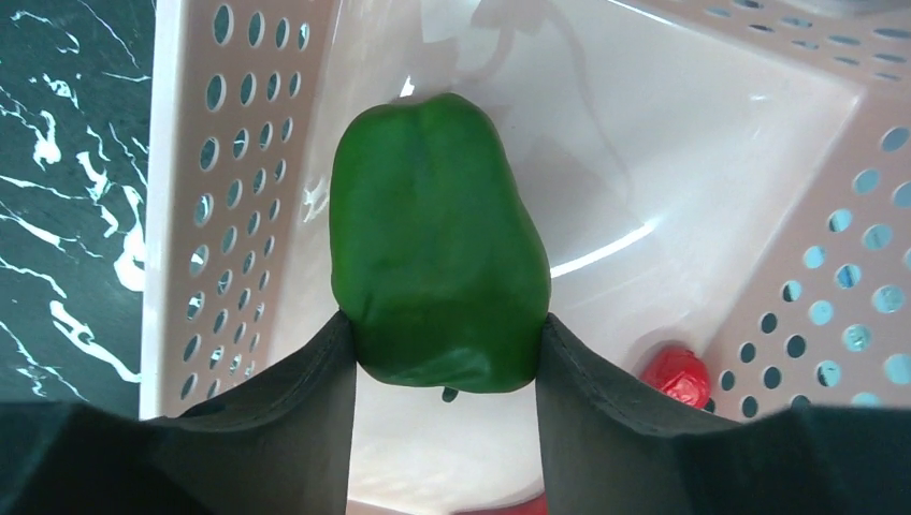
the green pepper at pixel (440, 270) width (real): 5.9 centimetres
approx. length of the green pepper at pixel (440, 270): 8.3 centimetres
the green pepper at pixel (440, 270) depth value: 12.5 centimetres
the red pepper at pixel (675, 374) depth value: 19.9 centimetres
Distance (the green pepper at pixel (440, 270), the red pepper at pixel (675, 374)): 13.1 centimetres
